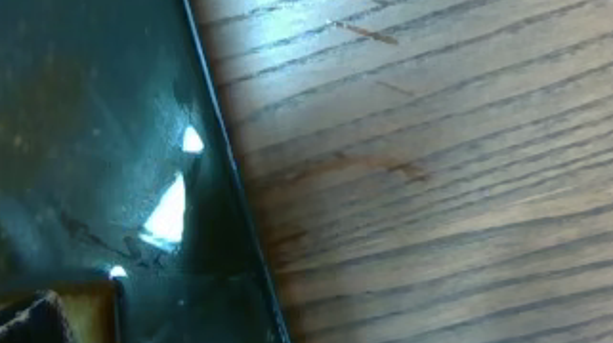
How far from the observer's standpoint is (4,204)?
0.189 metres

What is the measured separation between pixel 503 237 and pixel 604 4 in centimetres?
7.9

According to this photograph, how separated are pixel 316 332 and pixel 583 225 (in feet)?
0.294

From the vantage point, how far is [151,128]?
185mm

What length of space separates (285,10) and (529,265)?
0.359 feet

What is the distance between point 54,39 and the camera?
0.181 metres

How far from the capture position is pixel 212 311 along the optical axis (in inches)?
7.61

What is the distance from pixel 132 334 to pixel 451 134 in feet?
0.369

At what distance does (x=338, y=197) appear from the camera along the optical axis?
190mm

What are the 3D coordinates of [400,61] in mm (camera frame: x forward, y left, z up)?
(184, -29, 33)

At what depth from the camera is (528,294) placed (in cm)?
19.4

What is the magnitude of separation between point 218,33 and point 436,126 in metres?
0.071

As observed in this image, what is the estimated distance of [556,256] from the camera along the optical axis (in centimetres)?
19.2

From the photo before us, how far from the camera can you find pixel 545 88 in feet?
0.605

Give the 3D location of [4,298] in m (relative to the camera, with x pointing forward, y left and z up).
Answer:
(0.194, 0.087, -0.036)

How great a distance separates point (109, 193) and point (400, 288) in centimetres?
9.1

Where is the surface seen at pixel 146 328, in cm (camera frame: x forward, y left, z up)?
(19.4, 4.7, -4.6)

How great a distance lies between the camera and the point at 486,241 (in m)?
0.191
